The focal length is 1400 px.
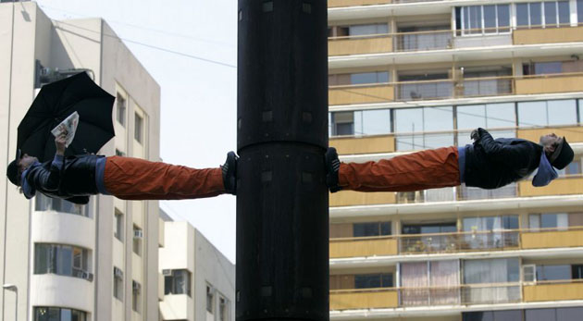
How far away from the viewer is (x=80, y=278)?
70750mm

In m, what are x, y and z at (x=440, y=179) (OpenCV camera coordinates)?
(0.89, 0.11, 8.38)

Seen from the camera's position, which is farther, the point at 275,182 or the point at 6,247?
the point at 6,247

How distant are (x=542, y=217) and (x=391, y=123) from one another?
9.51m

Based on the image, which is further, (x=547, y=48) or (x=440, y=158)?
(x=547, y=48)

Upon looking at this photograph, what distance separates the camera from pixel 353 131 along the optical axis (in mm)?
76062

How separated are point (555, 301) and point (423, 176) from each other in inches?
2536

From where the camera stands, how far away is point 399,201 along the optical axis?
241 ft

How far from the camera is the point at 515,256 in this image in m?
72.4

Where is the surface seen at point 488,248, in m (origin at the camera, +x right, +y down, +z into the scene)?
(10.26, 4.59, 73.06)

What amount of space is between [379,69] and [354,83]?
1584 mm

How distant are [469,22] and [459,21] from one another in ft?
1.84

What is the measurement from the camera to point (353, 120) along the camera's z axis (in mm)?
76125

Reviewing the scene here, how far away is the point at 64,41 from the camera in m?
74.5

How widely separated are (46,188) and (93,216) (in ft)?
211

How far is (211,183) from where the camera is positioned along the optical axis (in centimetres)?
838

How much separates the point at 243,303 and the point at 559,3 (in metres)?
71.1

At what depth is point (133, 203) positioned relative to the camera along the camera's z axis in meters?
79.4

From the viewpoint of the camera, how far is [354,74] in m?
77.7

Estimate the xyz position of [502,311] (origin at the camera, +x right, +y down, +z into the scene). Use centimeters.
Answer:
(1080, 774, 7188)
